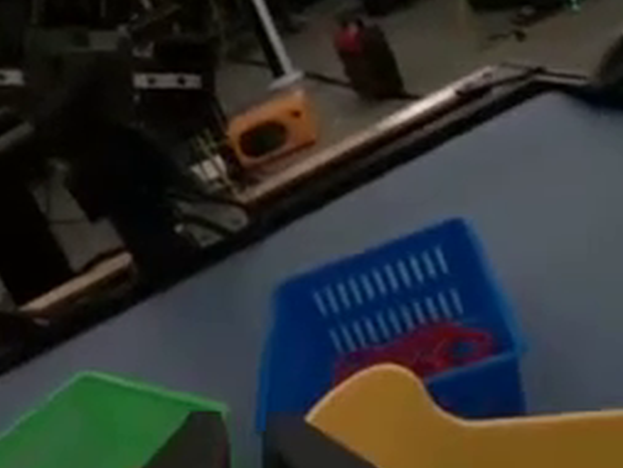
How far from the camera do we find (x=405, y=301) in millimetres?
459

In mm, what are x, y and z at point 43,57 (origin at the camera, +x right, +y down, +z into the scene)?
(-174, -115, 508)

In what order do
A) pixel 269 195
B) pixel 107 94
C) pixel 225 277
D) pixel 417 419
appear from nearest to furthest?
pixel 417 419 < pixel 107 94 < pixel 225 277 < pixel 269 195

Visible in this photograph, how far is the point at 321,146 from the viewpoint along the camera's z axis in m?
4.208

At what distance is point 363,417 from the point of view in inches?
11.93

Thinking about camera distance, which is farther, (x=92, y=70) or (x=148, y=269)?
(x=148, y=269)

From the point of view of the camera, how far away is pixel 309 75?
214.64 inches

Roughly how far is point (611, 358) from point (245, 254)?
1.241ft

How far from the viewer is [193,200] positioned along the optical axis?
747 mm

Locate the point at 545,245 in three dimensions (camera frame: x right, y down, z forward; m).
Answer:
(0.138, 0.008, 0.512)

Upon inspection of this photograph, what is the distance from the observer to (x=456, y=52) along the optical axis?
4.491 m

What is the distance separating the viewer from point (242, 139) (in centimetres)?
435.2

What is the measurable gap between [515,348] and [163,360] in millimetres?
313

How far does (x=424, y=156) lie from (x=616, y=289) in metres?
0.315

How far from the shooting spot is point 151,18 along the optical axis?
1.873 feet

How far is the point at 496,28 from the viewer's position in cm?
460.0

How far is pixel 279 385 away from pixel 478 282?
0.118 metres

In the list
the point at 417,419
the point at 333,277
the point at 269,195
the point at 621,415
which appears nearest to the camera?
the point at 621,415

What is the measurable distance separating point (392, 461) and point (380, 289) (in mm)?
165

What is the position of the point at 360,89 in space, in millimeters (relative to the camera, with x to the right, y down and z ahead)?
(246, -781, 4583)

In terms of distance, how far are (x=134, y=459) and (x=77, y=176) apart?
31.3cm

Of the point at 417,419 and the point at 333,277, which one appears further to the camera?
the point at 333,277

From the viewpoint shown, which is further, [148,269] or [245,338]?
[148,269]
